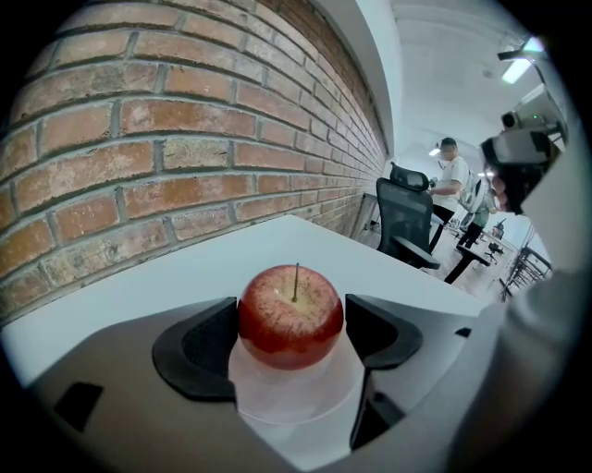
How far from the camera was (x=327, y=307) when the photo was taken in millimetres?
72

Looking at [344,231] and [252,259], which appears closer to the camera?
[252,259]

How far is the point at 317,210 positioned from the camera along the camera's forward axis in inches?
23.19

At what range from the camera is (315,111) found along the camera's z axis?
34.1cm

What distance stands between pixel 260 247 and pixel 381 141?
6.186 feet

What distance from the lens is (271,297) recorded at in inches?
2.83

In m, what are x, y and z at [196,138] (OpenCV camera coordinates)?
(-0.153, -0.149, 0.164)

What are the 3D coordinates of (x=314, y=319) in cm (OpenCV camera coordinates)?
(1.0, 4.5, 6.6)

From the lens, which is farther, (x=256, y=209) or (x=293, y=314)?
(x=256, y=209)

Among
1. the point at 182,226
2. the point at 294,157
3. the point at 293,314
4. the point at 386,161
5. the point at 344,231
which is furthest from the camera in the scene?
the point at 386,161

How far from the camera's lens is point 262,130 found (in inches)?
9.76

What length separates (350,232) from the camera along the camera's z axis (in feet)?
4.732

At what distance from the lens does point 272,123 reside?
0.258 m

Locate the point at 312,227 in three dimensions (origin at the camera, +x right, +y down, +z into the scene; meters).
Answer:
(0.044, -0.016, 0.362)

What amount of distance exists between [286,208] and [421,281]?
381 mm

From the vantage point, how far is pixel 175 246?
199 mm

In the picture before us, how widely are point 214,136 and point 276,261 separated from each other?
237mm

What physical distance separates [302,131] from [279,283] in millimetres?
408

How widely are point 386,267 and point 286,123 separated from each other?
392mm

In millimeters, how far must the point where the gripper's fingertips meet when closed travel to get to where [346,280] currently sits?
123

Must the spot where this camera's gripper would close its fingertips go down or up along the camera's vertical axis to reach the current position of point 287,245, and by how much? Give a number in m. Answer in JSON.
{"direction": "up", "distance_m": 0.031}

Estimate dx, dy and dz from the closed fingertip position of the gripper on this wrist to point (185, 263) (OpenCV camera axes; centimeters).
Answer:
(-18.1, -0.6, 7.4)

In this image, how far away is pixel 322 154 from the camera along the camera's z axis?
0.457 m

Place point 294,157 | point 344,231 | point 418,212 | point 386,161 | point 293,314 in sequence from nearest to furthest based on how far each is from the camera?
point 293,314
point 294,157
point 418,212
point 344,231
point 386,161

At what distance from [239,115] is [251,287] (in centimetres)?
28.5

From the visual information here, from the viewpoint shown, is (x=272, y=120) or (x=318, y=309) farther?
(x=272, y=120)

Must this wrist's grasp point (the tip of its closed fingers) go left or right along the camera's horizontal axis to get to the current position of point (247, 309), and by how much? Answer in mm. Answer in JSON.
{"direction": "left", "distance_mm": 35}
